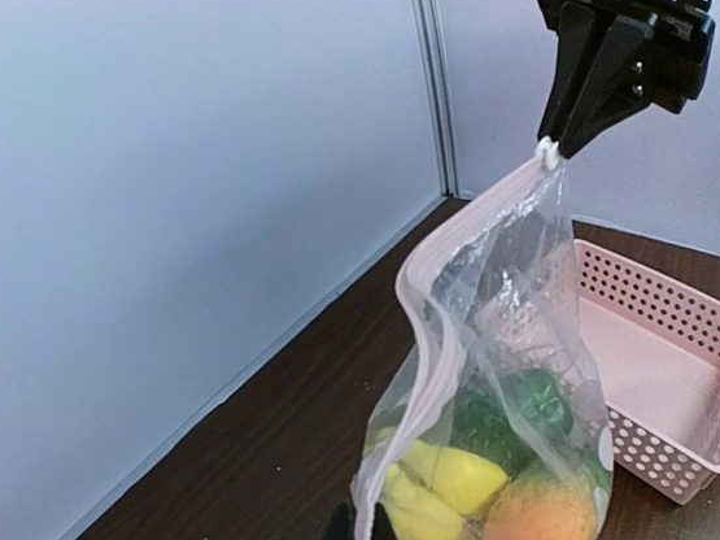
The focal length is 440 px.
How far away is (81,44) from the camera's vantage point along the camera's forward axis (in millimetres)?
328

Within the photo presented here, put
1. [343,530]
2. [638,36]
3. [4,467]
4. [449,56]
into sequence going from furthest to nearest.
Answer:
1. [449,56]
2. [4,467]
3. [638,36]
4. [343,530]

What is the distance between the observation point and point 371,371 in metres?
0.519

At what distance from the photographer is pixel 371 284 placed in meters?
0.667

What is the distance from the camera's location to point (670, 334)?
0.431 metres

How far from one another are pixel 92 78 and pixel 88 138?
6.1cm

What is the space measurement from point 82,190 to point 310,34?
14.35 inches

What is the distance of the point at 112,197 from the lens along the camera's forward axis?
395mm

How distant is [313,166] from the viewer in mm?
601

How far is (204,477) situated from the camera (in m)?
0.429

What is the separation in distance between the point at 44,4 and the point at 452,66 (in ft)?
2.208

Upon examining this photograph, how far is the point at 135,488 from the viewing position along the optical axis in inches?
16.74

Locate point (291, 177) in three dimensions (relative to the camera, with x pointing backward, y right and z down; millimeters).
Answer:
(-575, -92, -125)

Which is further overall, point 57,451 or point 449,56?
point 449,56

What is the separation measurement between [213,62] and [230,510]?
493 mm

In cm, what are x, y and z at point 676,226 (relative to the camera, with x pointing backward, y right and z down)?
(-61.1, 54.0, -8.2)

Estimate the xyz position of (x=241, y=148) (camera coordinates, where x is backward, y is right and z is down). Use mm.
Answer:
(-507, -143, -149)

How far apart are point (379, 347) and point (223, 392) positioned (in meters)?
0.213

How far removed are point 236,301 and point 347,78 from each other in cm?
36.4

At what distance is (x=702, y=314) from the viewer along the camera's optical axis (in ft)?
1.266

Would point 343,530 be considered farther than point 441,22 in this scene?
No

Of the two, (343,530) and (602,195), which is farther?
(602,195)

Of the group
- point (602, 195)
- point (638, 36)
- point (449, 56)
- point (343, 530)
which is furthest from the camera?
point (449, 56)
